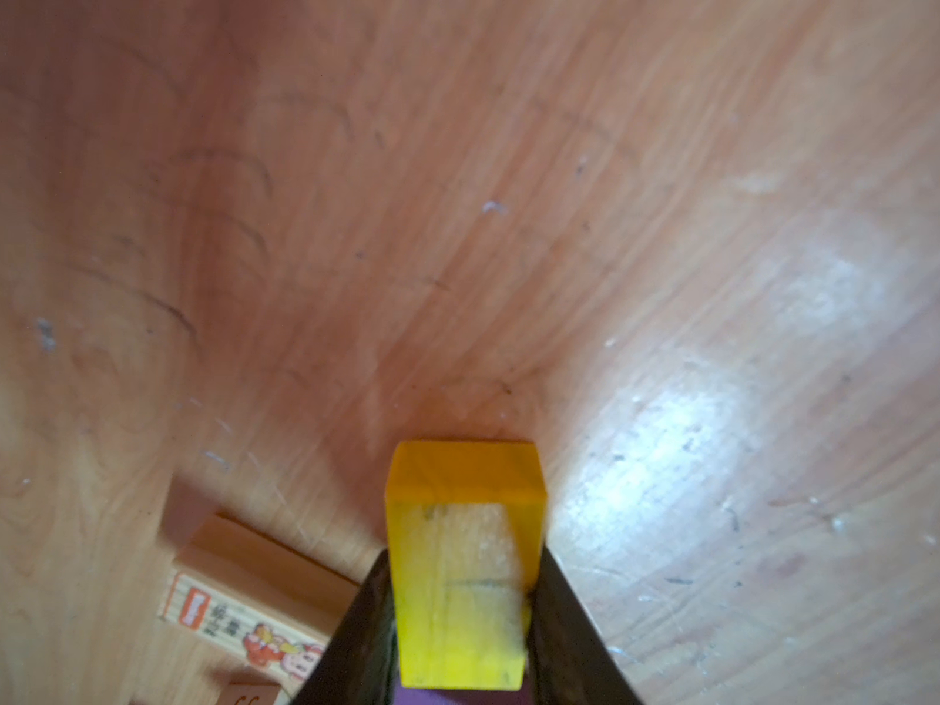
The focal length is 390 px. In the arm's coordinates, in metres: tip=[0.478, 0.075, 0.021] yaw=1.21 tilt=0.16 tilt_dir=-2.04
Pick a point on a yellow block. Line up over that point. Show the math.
Yellow block: at (467, 567)
Going straight down, the gripper lands at: (468, 569)
Error right in the image ≈ 0.002 m
Error up in the image ≈ 0.017 m
Image right, in the arm's axes = (cos(yaw), sin(yaw)) = (cos(1.21), sin(1.21)) = (0.353, 0.936)
Image up, in the arm's axes = (-sin(yaw), cos(yaw)) = (-0.936, 0.353)
Move = error right × image right + error up × image up = 0.002 × (0.353, 0.936) + 0.017 × (-0.936, 0.353) = (-0.015, 0.008) m
New position = tip + move = (0.478, 0.075) + (-0.015, 0.008) = (0.463, 0.083) m
Distance to move = √((-0.015)² + 0.008²) = 0.017 m
Lined up before moving (within 0.02 m)? 0.017 < 0.02, so yes
